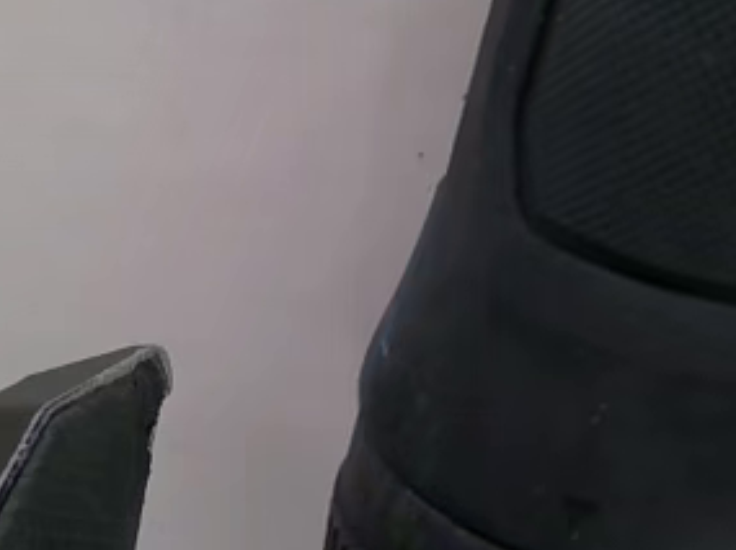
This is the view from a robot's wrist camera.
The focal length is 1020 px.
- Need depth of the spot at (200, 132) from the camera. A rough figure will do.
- around 11 cm
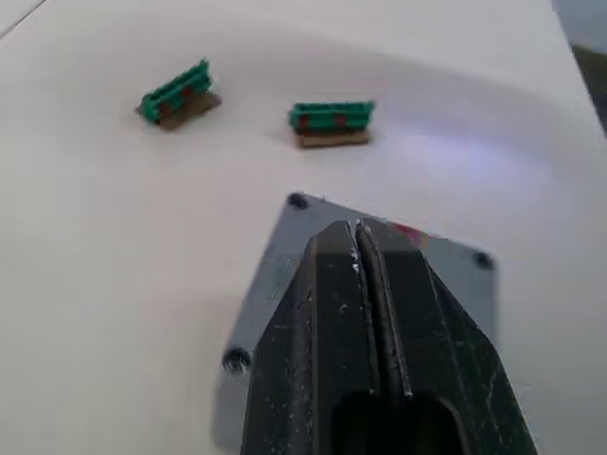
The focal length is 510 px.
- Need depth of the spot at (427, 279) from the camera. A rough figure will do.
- around 7 cm
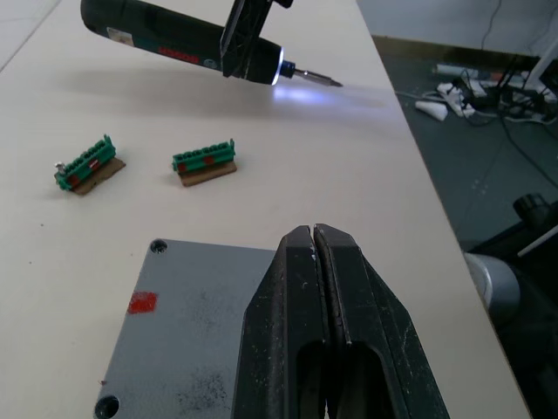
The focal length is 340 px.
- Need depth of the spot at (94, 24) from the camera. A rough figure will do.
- around 27 cm
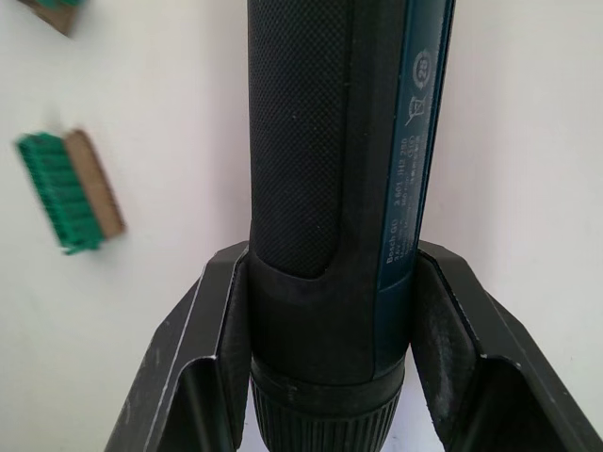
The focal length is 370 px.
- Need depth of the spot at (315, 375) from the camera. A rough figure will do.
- around 8 cm
